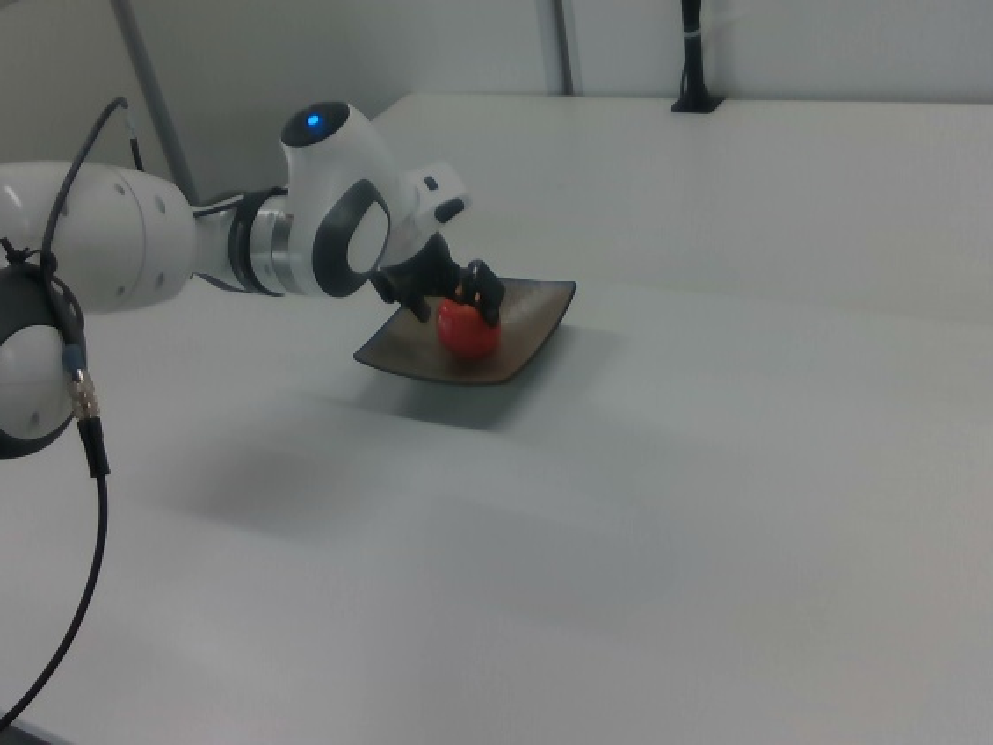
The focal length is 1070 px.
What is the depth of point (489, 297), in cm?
115.1
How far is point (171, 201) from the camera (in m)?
0.776
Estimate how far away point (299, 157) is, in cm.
96.1
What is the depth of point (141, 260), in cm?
75.3
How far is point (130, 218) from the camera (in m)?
0.741
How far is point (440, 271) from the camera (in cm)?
112.8
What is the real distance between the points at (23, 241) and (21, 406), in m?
0.124
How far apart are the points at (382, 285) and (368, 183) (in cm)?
22.7
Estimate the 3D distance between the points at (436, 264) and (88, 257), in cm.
46.1
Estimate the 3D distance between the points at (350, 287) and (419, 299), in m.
0.266
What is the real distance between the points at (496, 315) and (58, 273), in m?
0.583
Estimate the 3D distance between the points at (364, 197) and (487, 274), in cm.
21.7
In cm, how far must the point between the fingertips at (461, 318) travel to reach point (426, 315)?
4.5
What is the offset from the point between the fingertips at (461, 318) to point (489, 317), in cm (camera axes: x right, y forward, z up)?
3.2, -4.3, 0.2
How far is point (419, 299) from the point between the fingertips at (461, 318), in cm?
5.4
